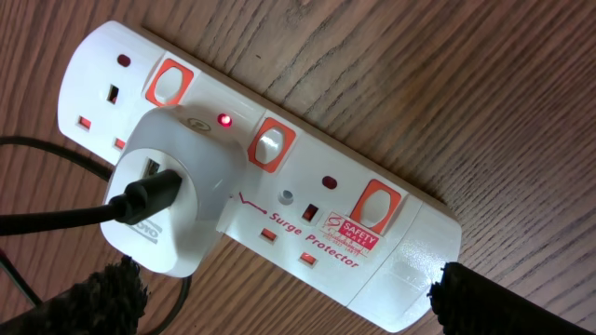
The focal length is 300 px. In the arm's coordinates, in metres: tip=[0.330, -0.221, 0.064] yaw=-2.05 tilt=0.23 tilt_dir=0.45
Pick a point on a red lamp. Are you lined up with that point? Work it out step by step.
Red lamp: at (225, 120)
Spot straight below the gripper: (313, 214)
Gap right in the image ≈ -0.042 m
Gap up in the image ≈ 0.041 m
Image right, in the arm's axes = (cos(yaw), sin(yaw)) = (cos(-2.05), sin(-2.05)) = (-0.461, -0.887)
Image up, in the arm's axes = (-sin(yaw), cos(yaw)) = (0.887, -0.461)
Move = gap right * image right + gap up * image up = -0.042 * (-0.461, -0.887) + 0.041 * (0.887, -0.461) = (0.056, 0.018) m
Target = tip + move = (0.330, -0.221) + (0.056, 0.018) = (0.386, -0.203) m
Length of the move = sqrt(0.056^2 + 0.018^2) = 0.059 m
Lined up (within 0.02 m)? 0.059 >= 0.02, so no
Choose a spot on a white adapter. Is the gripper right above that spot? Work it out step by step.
White adapter: at (177, 201)
Spot straight below the gripper: (313, 214)
Gap right in the image ≈ -0.045 m
Gap up in the image ≈ 0.017 m
Image right, in the arm's axes = (cos(yaw), sin(yaw)) = (cos(-2.05), sin(-2.05)) = (-0.461, -0.887)
Image up, in the arm's axes = (-sin(yaw), cos(yaw)) = (0.887, -0.461)
Move = gap right * image right + gap up * image up = -0.045 * (-0.461, -0.887) + 0.017 * (0.887, -0.461) = (0.036, 0.032) m
Target = tip + move = (0.330, -0.221) + (0.036, 0.032) = (0.366, -0.189) m
Length of the move = sqrt(0.036^2 + 0.032^2) = 0.048 m
Lined up (within 0.02 m)? 0.048 >= 0.02, so no
